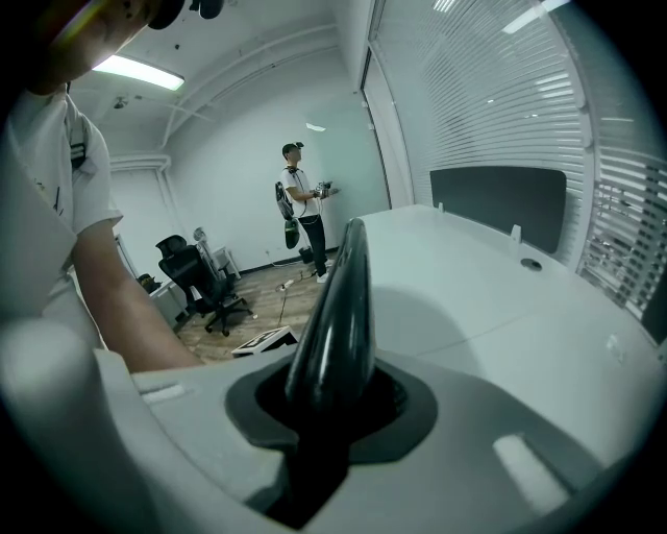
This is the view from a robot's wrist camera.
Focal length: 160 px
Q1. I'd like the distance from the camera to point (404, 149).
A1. roughly 105.7 cm

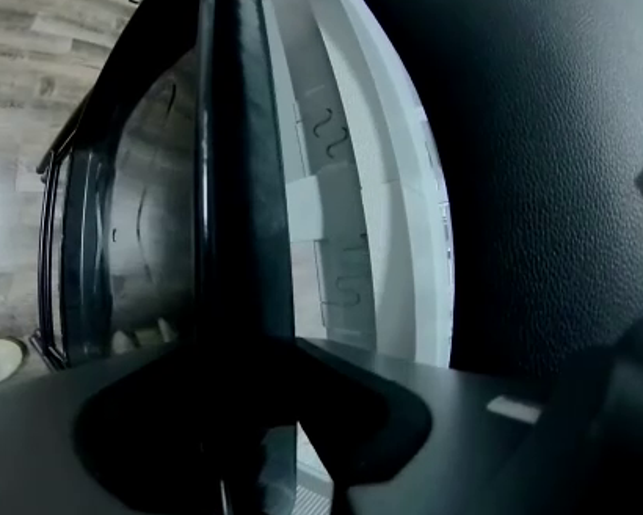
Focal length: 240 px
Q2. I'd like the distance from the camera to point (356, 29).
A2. roughly 11.9 cm

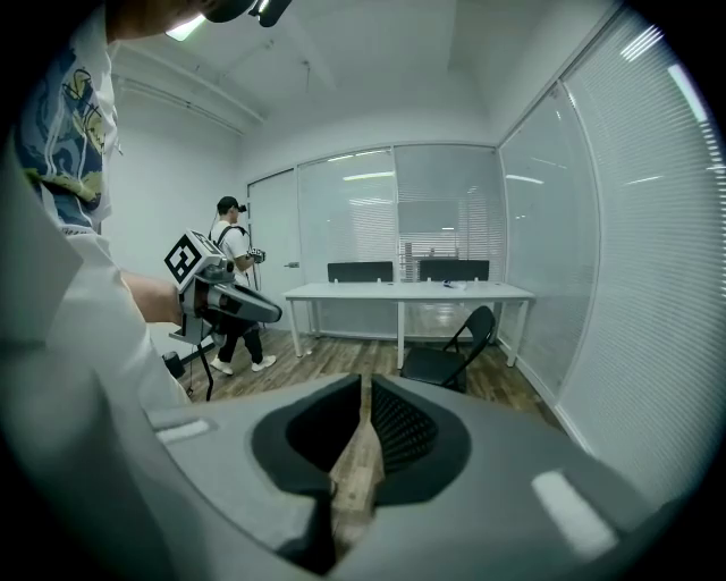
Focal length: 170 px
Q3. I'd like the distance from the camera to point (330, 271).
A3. roughly 207.6 cm

